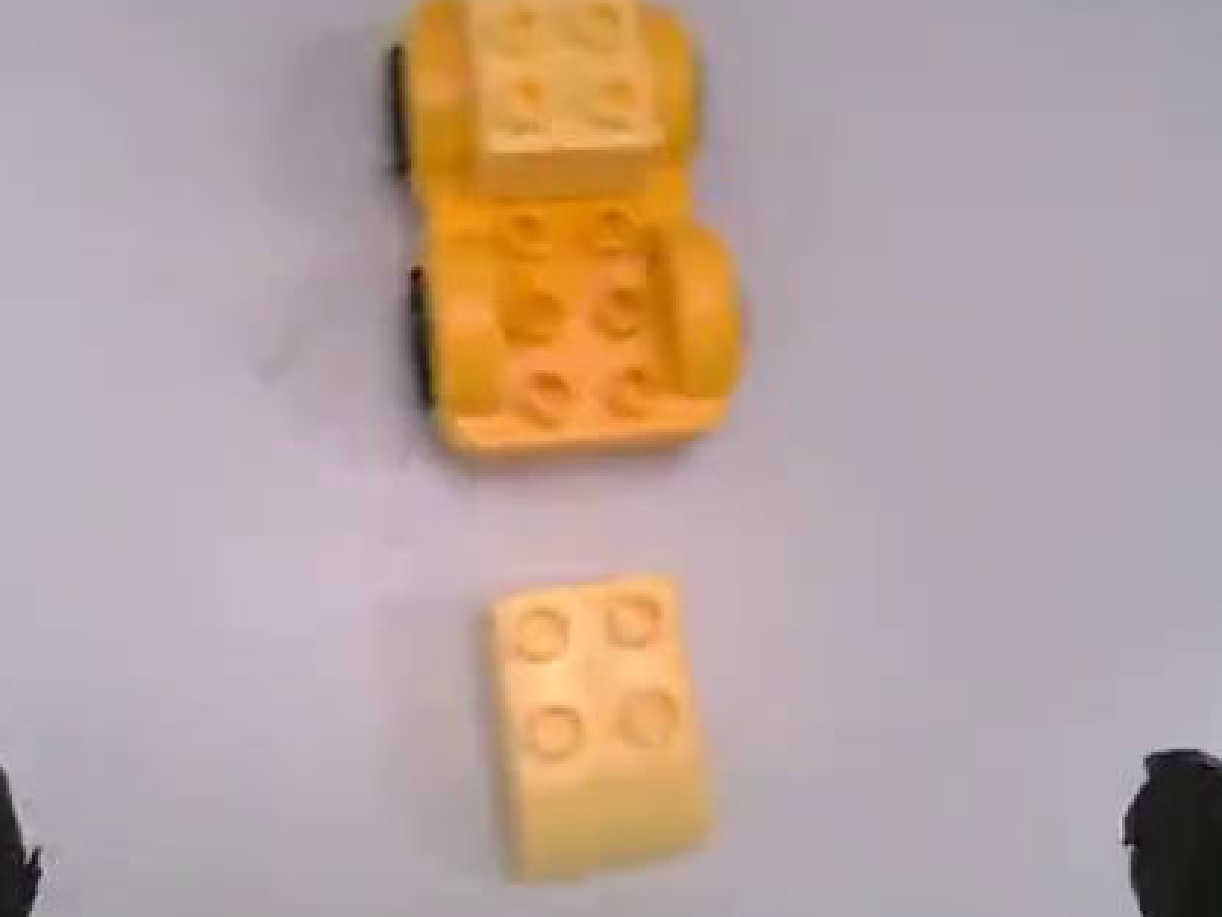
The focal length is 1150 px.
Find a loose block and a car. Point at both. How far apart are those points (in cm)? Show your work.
Loose block: at (600, 733), depth ≈ 19.2 cm
Car: at (574, 321), depth ≈ 21.2 cm
Gap in the image plane ≈ 7.0 cm
Depth gap = 21.2 - 19.2 = 2.0 cm
Total distance = sqrt(gap in the image plane^2 + depth gap^2) = sqrt(7.0^2 + 2.0^2) = 7.3 cm
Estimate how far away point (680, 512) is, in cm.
22.6
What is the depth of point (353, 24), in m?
0.250
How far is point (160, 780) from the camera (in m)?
0.197
